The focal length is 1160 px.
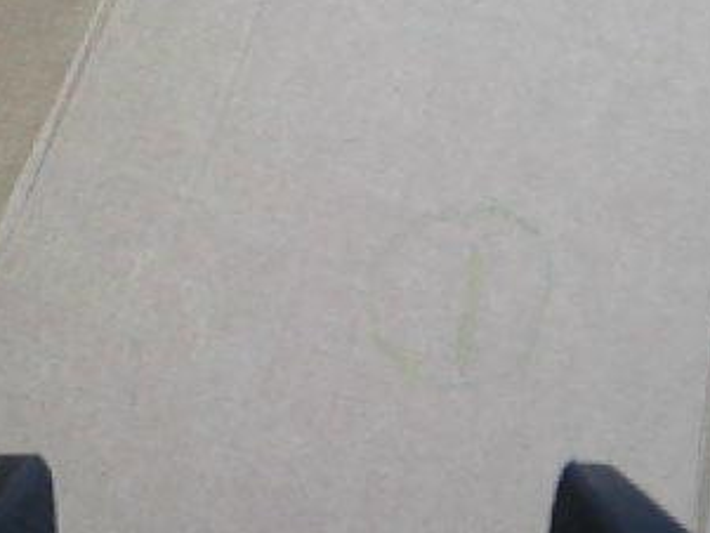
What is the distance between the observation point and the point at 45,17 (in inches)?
13.82

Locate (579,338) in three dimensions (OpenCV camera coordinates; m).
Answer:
(0.056, 0.018, 0.300)

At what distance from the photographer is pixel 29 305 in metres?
0.30

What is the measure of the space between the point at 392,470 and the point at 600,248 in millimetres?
83

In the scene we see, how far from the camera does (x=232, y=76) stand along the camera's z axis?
33.9 cm

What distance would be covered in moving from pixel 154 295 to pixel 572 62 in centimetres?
13.8

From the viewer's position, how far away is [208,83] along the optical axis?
33.8cm

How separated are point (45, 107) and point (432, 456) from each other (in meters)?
0.15

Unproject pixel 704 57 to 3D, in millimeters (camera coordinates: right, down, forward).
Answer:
(100, -60, 341)

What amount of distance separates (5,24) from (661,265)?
20.4 centimetres

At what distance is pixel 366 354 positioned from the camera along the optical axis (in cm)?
29.7

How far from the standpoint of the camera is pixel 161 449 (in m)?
0.29

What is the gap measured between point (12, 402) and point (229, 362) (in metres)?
0.06

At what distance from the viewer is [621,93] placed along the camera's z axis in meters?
0.34

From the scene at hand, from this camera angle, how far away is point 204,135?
330mm

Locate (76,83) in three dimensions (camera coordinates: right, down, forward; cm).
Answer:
(-8.2, -5.4, 33.9)

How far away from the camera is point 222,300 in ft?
1.00

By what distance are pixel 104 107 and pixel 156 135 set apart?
19 mm
